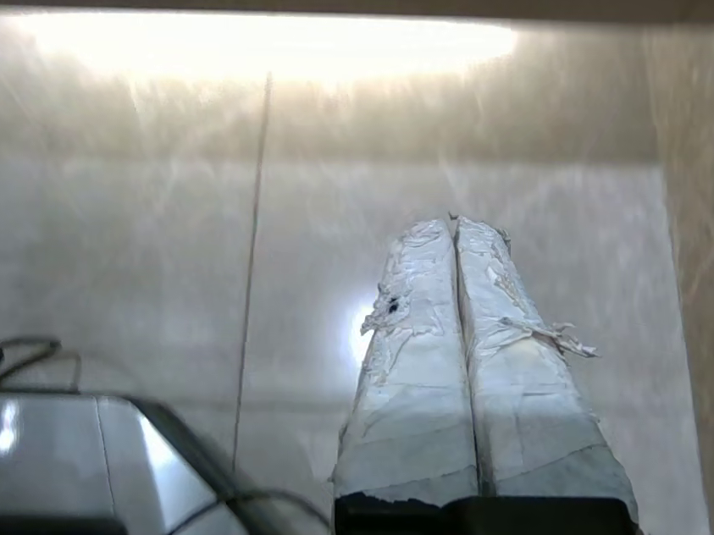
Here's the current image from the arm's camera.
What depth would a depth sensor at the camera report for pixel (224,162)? 73.4 cm
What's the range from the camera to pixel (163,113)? 75.9 cm
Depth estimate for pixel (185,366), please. 66.8 cm
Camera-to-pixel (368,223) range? 69.6 cm
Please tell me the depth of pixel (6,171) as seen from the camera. 75.0 cm
